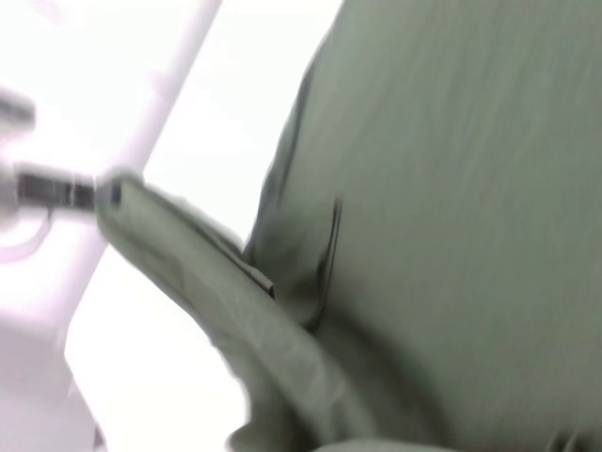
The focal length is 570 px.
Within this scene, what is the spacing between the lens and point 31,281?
2.898 feet

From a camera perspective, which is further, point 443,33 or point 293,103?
point 293,103

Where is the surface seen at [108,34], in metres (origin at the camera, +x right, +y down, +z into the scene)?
(-0.296, -0.289, 0.860)

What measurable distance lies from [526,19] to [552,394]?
0.241 meters

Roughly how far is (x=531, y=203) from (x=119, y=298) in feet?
1.858

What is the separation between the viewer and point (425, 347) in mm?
346

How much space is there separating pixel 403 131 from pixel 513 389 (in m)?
0.211

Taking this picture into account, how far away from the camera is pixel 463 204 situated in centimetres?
36.7

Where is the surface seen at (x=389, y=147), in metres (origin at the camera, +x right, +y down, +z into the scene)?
(0.064, -0.062, 0.439)

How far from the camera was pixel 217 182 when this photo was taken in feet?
2.147

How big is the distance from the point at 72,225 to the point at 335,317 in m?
0.624

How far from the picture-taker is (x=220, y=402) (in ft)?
1.580

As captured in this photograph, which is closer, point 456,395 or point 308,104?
point 456,395

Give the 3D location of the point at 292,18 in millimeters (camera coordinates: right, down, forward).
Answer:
(-17, -238, 654)

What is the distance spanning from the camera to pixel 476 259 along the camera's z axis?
343 mm

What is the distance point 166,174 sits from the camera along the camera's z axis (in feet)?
2.564

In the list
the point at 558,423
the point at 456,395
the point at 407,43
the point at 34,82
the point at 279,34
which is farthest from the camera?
the point at 34,82

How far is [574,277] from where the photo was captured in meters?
0.294

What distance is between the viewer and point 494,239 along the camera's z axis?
33.9cm

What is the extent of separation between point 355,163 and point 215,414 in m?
0.239

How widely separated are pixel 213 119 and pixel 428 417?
1.653 feet

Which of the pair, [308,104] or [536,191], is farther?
[308,104]

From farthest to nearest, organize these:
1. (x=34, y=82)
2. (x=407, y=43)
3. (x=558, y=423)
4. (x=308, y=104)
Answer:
(x=34, y=82) → (x=308, y=104) → (x=407, y=43) → (x=558, y=423)
